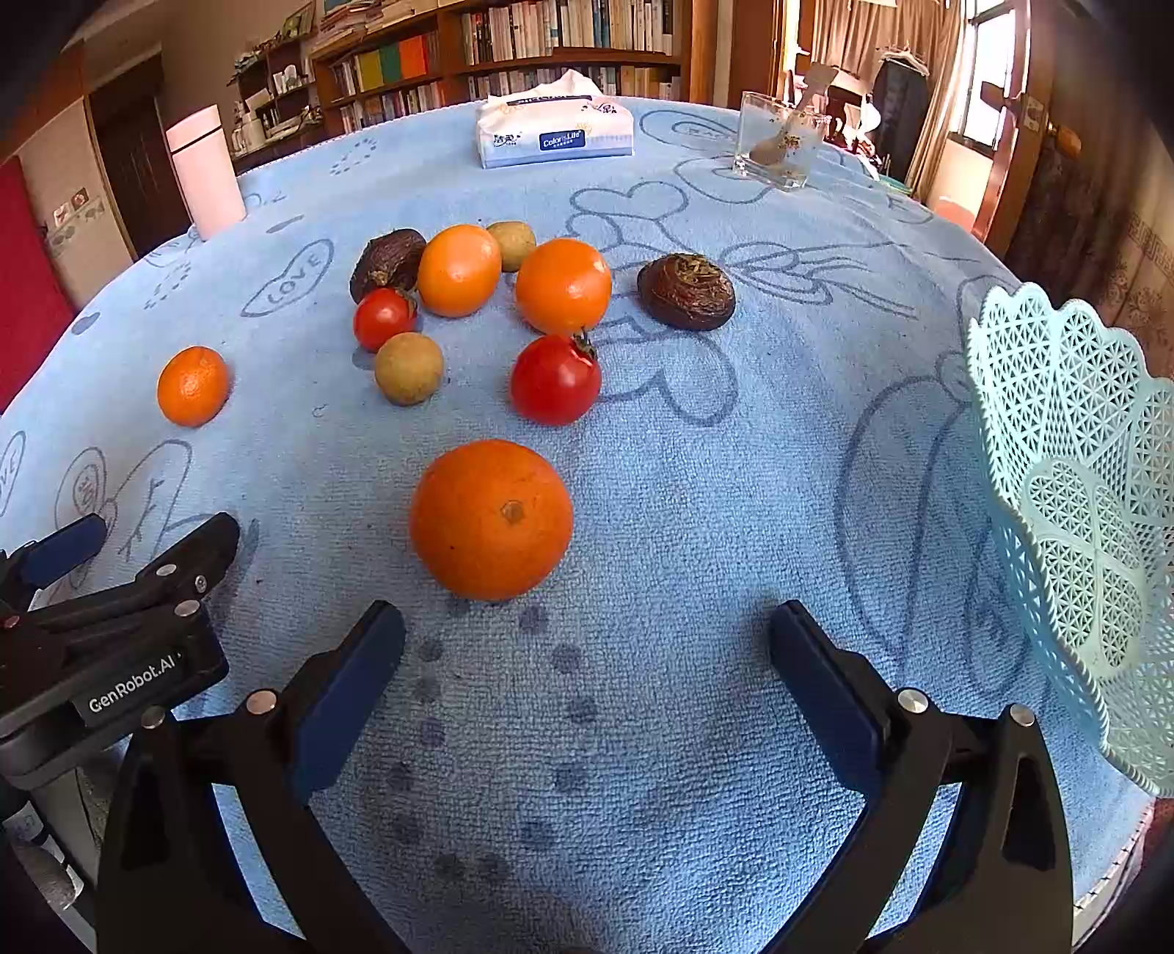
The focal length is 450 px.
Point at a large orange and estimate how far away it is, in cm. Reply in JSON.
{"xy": [491, 518], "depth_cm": 9.4}
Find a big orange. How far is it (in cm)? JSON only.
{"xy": [462, 260], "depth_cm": 16.1}
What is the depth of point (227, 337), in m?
0.190
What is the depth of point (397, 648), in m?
0.099
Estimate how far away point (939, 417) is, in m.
0.142
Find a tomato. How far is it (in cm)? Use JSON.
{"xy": [556, 379], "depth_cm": 13.0}
